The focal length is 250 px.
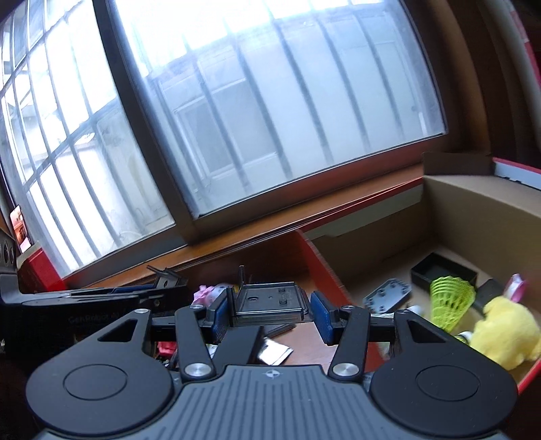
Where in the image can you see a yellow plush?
(503, 333)

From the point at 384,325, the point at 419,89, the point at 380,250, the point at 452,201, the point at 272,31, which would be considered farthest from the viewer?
the point at 419,89

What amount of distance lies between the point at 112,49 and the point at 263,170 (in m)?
0.52

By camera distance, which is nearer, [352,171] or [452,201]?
[452,201]

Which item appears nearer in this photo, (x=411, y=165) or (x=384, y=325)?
(x=384, y=325)

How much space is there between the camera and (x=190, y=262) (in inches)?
19.12

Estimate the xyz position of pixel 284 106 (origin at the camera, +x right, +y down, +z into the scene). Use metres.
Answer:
(0.023, -0.339, 0.588)

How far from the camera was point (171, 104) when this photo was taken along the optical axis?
56.1 centimetres

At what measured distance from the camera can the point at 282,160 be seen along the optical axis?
0.65m

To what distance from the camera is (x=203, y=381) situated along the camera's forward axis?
0.05m

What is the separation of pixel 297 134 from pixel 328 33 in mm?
311

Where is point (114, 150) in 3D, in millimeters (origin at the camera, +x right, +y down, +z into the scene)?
(-473, -258, 605)

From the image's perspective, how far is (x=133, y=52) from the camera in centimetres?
40.1

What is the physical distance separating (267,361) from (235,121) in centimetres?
55.6

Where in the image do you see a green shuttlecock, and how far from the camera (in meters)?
(449, 301), 0.245 meters

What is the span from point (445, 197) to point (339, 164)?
24.2 centimetres

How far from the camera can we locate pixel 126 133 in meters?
0.59

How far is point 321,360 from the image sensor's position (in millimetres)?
295

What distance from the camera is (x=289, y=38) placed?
0.51 meters
